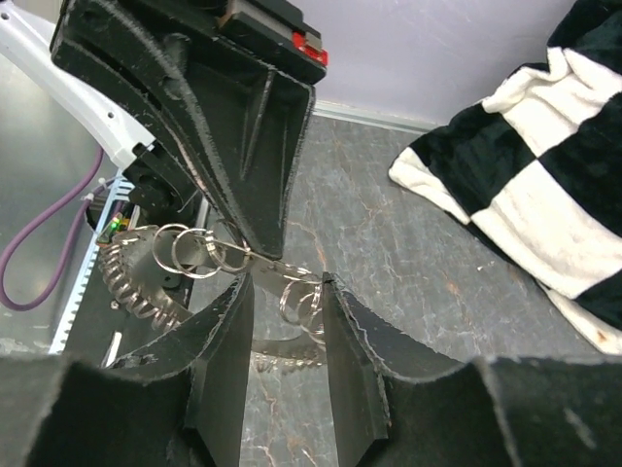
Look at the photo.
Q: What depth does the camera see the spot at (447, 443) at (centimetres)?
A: Maybe 4 centimetres.
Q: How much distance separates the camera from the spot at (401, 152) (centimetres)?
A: The depth is 65 centimetres.
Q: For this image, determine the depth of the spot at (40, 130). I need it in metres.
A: I'd estimate 0.55 metres.
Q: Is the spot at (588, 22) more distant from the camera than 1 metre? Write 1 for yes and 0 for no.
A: 0
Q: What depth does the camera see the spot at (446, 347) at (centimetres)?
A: I'd say 52 centimetres.
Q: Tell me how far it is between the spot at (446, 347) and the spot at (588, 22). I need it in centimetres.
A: 42 centimetres or so.
